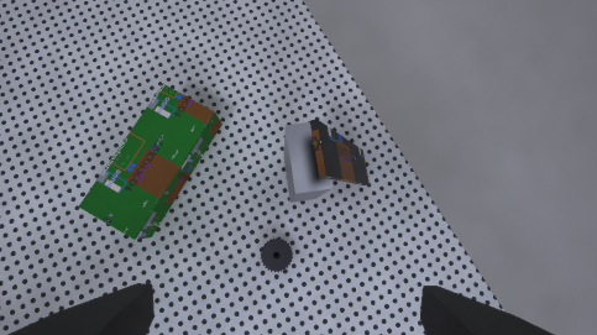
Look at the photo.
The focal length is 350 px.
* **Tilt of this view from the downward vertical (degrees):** 9
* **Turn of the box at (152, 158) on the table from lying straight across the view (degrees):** 61
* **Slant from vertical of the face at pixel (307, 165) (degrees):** 90
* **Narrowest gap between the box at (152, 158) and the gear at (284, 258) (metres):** 0.131
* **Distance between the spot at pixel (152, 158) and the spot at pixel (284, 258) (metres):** 0.202
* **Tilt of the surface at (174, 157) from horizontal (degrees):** 0
